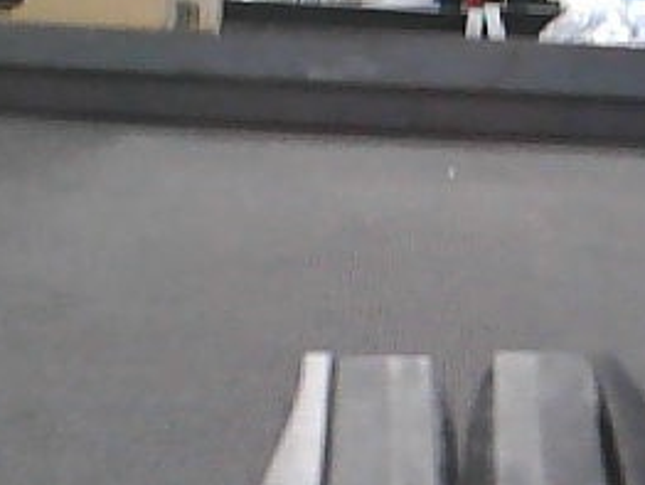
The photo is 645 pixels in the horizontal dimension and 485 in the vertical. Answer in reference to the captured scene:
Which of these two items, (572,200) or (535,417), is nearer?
(535,417)

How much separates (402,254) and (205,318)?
0.149m

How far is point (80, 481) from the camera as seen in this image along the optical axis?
1.615 feet

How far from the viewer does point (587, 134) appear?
1.024m

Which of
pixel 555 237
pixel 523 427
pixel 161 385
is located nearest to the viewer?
pixel 523 427

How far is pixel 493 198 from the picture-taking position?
860 mm

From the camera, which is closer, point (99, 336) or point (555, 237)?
point (99, 336)

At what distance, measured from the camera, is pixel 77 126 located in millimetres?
1033

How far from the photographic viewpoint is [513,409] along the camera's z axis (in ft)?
0.333

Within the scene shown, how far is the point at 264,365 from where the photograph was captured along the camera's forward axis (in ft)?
1.947

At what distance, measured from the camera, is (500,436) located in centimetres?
9.8

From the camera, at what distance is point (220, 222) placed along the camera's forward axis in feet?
2.619

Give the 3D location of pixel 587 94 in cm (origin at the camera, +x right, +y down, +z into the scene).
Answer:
(22.3, -12.3, 101.0)

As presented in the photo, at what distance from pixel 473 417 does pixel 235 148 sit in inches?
34.49

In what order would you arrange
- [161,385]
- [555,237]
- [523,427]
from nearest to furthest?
1. [523,427]
2. [161,385]
3. [555,237]

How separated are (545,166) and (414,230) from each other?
7.76 inches

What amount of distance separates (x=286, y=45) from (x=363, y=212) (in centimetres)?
27.0

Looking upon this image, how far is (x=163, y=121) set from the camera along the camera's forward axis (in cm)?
105.7

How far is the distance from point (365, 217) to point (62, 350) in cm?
26.1

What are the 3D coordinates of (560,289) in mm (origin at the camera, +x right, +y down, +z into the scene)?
(134, 27, 689)

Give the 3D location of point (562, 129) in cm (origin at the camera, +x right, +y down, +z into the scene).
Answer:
(20.4, -9.5, 102.6)

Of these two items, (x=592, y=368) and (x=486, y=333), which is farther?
(x=486, y=333)

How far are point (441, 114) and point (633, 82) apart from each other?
16.5 cm
